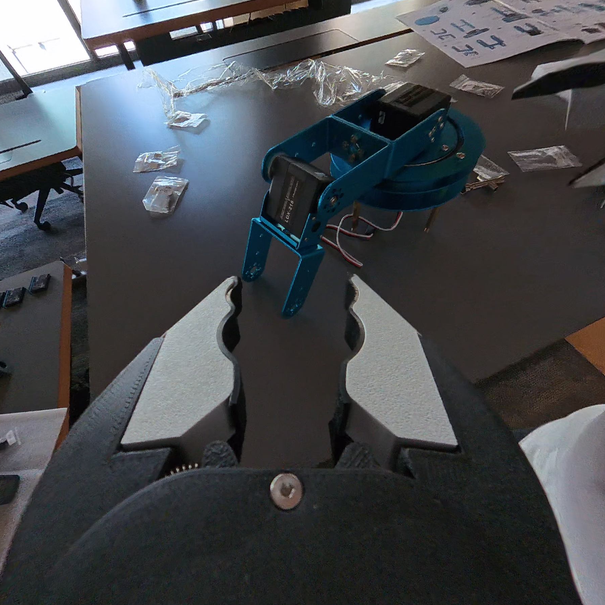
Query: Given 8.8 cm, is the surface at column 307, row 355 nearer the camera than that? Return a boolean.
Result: False
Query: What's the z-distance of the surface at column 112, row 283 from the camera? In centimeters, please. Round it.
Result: Close to 26 cm.
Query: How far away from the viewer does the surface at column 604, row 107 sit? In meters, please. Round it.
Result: Maybe 0.22 m.
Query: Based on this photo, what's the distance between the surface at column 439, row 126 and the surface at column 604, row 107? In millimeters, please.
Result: Roughly 146 mm.
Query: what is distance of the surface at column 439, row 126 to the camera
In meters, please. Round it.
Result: Maybe 0.20 m.
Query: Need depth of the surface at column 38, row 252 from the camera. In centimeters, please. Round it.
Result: That's 176 cm.
